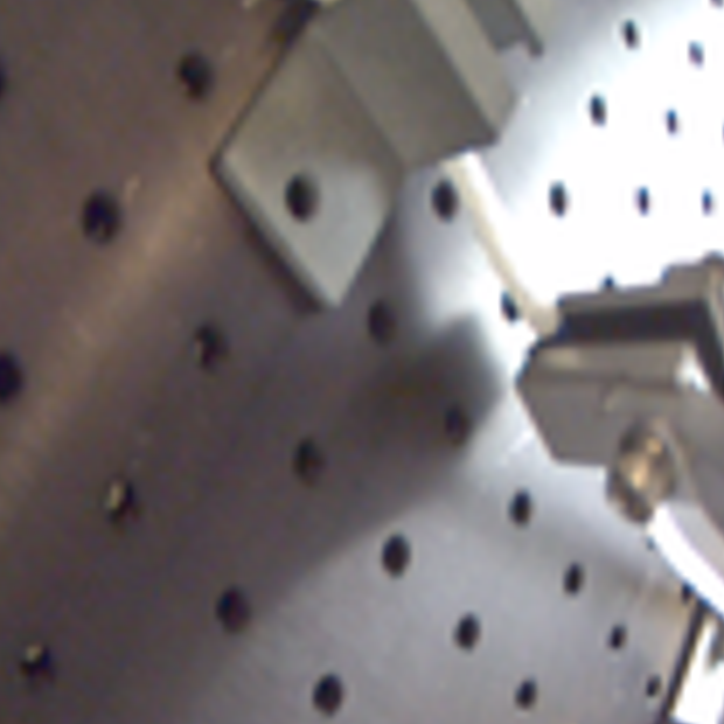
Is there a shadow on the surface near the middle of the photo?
Yes, a dark shadow falls across the surface there.
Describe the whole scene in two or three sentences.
A grey metal surface dotted with rows of dark round holes fills most of the view. Grey metal parts come in from the top and the right, with a pale, thin strip or cable running between them. The upper right is brightly lit, while the left side is dimmer and brownish.
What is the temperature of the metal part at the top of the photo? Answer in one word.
Unknown
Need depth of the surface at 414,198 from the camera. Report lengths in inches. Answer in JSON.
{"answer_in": 5.6}
